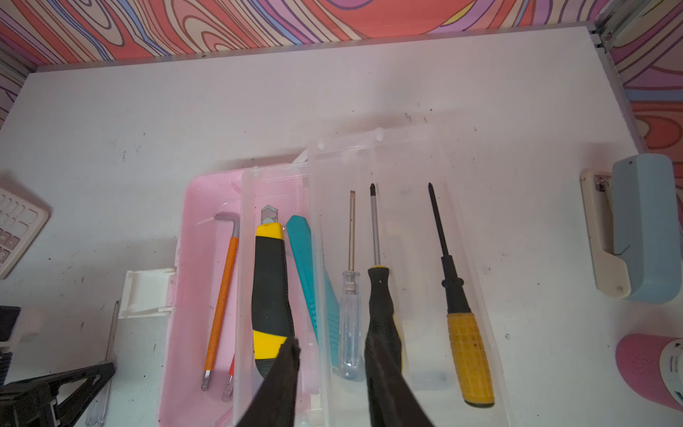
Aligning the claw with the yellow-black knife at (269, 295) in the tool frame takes 5.5 cm to the left and 8.6 cm down.
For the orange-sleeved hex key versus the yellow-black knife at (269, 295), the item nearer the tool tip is the yellow-black knife.
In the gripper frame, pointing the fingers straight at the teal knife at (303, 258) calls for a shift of 2.3 cm to the left and 6.3 cm down.
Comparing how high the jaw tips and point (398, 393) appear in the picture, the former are higher.
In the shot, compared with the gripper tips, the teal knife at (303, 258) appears higher.
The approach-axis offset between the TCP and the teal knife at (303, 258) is 14.0 cm.
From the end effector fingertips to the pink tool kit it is 29.4 cm.
